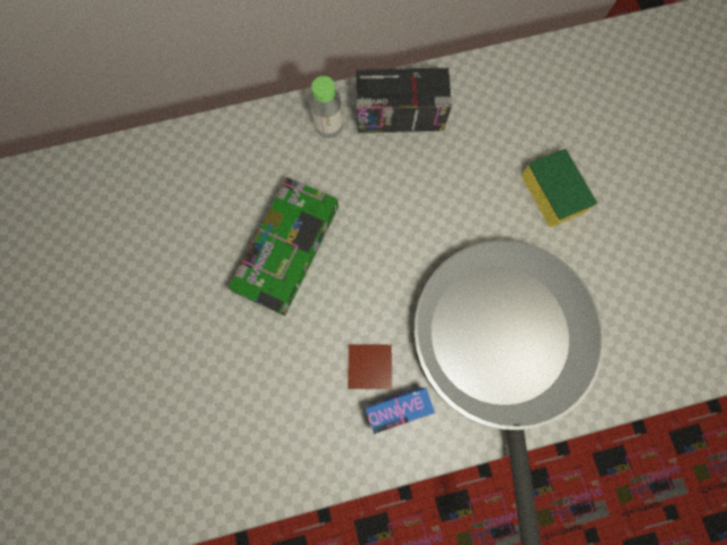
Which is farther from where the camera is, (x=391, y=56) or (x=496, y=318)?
(x=391, y=56)

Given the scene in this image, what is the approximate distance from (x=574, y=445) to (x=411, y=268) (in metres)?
1.060

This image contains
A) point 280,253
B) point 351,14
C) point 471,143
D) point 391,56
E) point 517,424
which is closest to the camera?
point 517,424

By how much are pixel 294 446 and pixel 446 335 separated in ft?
0.815

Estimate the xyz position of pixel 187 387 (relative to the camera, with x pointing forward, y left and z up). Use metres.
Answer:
(0.615, 0.235, -0.154)

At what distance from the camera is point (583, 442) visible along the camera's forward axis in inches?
54.33

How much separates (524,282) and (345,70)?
2.087 ft

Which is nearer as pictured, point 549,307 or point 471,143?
point 549,307

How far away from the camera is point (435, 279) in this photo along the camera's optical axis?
23.91 inches

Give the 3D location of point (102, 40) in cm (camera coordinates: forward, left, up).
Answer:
(76.7, 43.5, 38.7)

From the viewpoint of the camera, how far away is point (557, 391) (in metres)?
0.596

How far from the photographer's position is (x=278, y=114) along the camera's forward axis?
0.704 metres

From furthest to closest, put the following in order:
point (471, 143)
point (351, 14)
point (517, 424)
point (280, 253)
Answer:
point (351, 14)
point (471, 143)
point (280, 253)
point (517, 424)

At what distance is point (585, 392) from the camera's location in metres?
0.568

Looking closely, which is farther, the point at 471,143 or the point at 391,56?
the point at 391,56

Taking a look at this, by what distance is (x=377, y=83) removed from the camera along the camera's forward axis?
0.640 meters

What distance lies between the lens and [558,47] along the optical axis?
0.728 meters

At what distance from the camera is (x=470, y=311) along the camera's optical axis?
24.87 inches

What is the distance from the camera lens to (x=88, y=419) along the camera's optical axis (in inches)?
23.87

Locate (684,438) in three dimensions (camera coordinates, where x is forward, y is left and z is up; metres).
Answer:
(1.381, -0.964, -0.500)

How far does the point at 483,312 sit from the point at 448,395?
129 mm

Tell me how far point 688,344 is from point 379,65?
0.790m

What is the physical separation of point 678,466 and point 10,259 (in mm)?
1709
